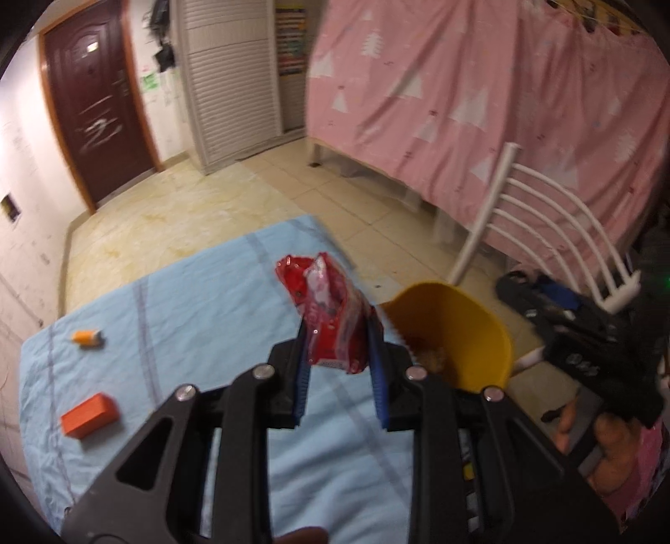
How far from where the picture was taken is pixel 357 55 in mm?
1109

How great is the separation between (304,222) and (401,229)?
120.7 cm

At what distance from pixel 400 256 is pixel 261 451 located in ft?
4.316

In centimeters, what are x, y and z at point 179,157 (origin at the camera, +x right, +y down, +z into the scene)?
(-156.6, -105.9, 203.4)

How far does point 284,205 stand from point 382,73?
38.98 inches

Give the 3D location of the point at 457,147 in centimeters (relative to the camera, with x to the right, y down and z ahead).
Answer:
(55.7, -54.8, 103.5)

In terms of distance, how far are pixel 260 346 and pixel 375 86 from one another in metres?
1.428

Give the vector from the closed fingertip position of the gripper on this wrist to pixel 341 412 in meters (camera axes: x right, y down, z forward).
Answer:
(0.002, 0.084, 0.053)

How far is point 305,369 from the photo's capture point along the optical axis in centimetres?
8.8

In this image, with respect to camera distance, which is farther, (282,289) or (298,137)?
(298,137)

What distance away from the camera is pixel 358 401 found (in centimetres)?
18.9

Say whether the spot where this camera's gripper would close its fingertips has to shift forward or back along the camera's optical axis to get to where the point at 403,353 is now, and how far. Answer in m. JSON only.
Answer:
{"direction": "back", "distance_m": 0.040}

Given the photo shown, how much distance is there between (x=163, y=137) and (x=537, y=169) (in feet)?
9.240

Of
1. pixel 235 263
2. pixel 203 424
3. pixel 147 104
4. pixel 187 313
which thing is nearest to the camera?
pixel 203 424

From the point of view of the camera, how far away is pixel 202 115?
1492 millimetres

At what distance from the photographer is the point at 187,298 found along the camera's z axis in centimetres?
24.8

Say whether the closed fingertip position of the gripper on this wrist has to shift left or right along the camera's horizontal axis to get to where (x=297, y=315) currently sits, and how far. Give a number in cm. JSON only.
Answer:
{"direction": "left", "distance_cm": 4.0}

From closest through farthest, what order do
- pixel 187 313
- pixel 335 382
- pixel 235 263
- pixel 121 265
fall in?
pixel 335 382 → pixel 187 313 → pixel 235 263 → pixel 121 265

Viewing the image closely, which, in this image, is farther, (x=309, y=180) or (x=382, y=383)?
(x=309, y=180)

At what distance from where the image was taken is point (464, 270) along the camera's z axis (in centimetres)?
57.3

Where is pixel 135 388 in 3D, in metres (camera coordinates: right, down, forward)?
(-0.203, 0.123, 0.175)

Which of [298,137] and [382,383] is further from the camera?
[298,137]

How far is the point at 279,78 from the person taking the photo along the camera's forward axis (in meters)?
1.742

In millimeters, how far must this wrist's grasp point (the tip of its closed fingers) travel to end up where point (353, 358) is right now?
28

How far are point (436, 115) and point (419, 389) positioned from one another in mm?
1316

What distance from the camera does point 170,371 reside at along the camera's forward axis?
0.194m

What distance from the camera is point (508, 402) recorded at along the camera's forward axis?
5.7 centimetres
